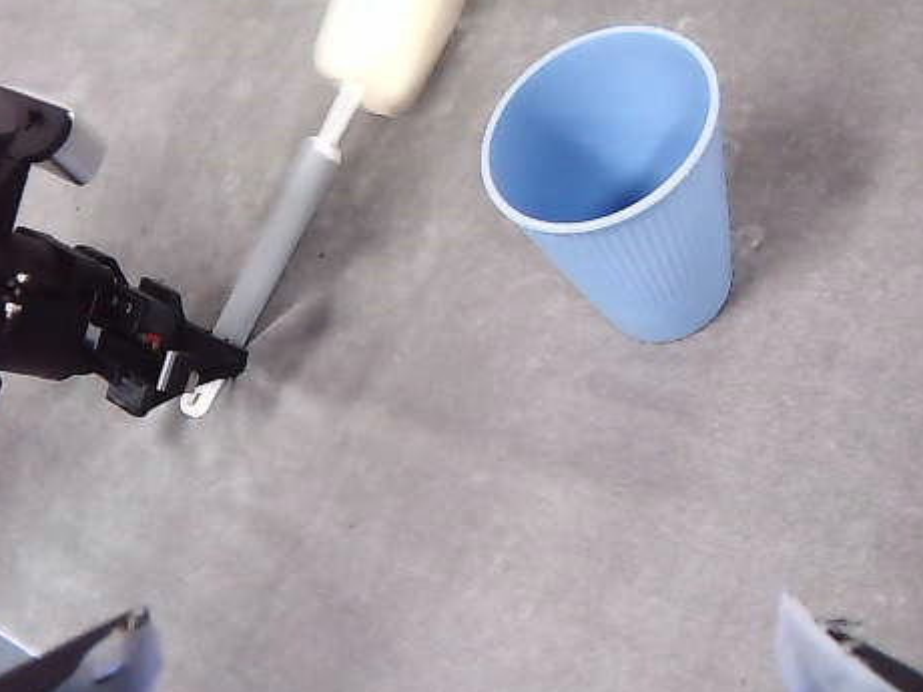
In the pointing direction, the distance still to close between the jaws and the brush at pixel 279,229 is 0.38 metres.
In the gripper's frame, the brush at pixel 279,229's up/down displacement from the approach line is 0.01 metres up.
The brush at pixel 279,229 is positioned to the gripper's left.
